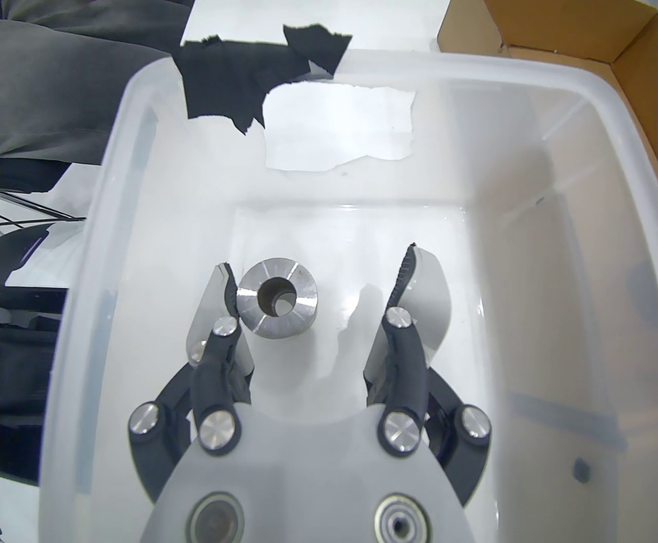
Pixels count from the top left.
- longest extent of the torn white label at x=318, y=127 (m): 0.070
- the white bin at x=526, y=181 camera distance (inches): 4.9
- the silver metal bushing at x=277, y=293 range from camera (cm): 12.4
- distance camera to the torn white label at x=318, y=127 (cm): 11.8
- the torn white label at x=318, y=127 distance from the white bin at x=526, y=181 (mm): 115
